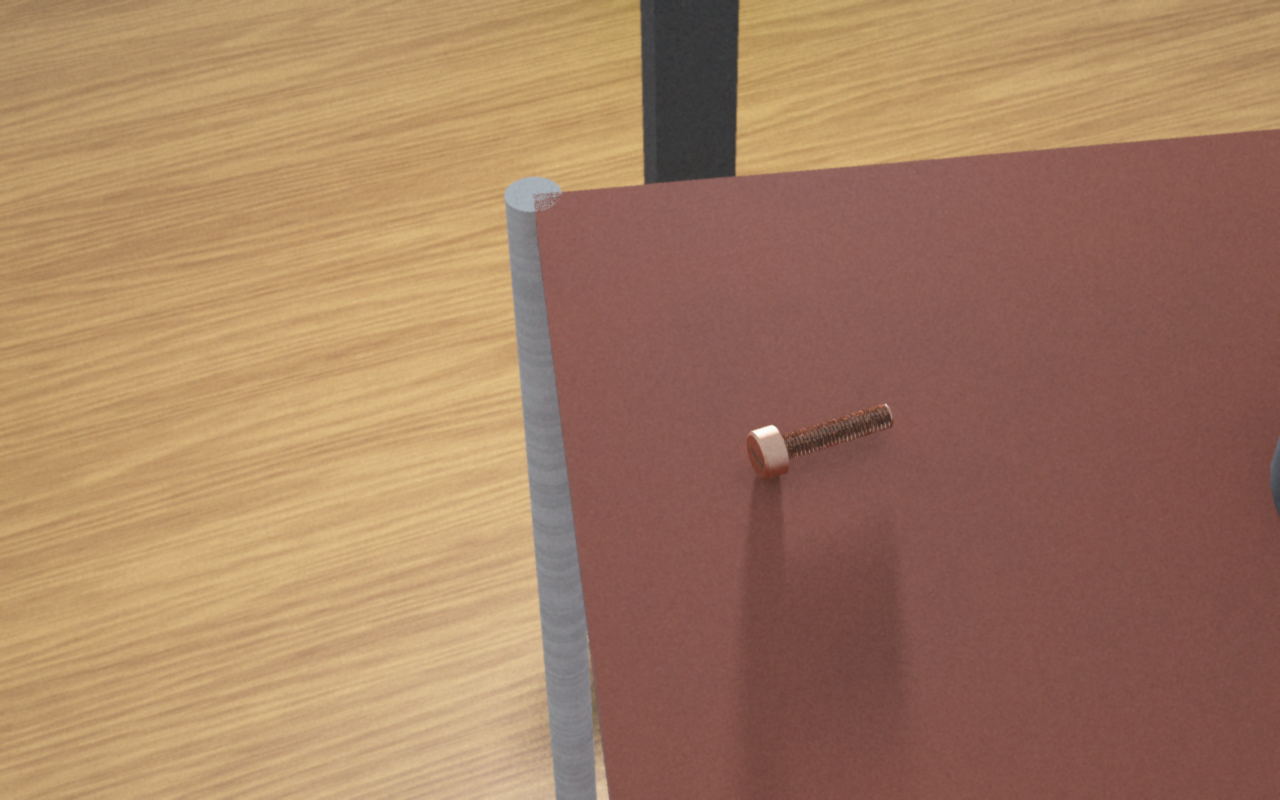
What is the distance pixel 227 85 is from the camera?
9.530 feet

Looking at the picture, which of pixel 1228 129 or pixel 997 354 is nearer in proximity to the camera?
pixel 997 354

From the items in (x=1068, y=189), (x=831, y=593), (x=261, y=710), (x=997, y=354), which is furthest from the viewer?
(x=261, y=710)

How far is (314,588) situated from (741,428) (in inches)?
73.00

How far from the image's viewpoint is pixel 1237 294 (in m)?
0.390

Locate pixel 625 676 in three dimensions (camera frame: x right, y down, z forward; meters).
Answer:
(-0.002, 0.047, 0.322)

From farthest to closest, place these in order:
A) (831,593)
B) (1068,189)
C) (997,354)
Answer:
(1068,189)
(997,354)
(831,593)

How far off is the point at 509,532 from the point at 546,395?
178.0 cm

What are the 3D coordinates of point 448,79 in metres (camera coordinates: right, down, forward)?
(-0.295, -0.493, 2.905)

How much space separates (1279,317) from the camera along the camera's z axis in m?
0.385

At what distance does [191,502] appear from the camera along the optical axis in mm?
2266

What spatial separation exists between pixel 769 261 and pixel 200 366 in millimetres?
2126

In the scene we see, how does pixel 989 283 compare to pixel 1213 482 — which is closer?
pixel 1213 482

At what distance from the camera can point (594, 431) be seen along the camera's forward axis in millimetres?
365

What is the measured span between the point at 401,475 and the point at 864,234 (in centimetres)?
192.0

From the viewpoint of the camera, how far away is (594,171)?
8.952ft

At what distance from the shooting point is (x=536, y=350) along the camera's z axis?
44.3 cm

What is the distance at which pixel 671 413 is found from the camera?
0.368 m

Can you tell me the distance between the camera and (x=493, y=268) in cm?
257.4

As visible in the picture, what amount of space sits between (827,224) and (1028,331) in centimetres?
5.2

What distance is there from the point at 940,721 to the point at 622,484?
77mm

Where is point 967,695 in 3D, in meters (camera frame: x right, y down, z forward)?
(0.055, 0.050, 0.317)

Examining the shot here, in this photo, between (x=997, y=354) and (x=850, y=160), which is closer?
(x=997, y=354)
